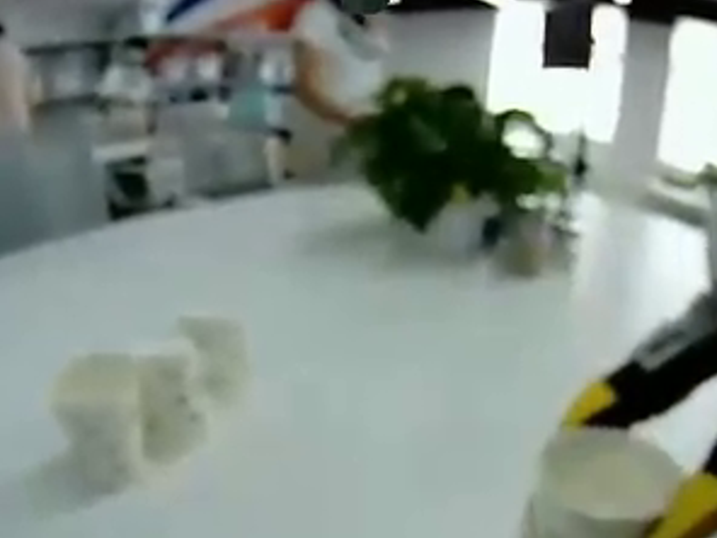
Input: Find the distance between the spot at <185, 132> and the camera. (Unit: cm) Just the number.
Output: 256.6
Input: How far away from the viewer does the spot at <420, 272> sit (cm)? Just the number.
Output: 81.1
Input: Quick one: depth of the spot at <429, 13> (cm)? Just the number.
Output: 634.8
